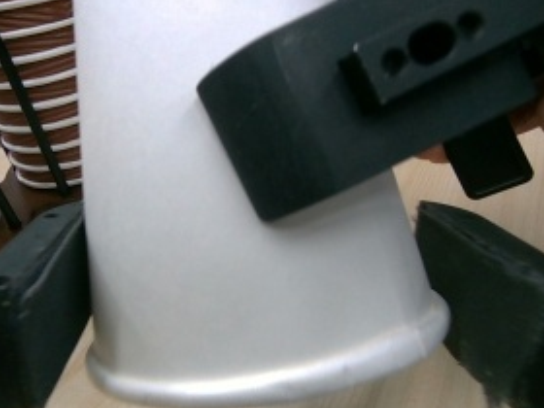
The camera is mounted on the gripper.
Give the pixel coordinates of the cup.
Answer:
(226, 203)
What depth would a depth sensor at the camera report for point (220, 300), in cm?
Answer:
about 7.9 centimetres
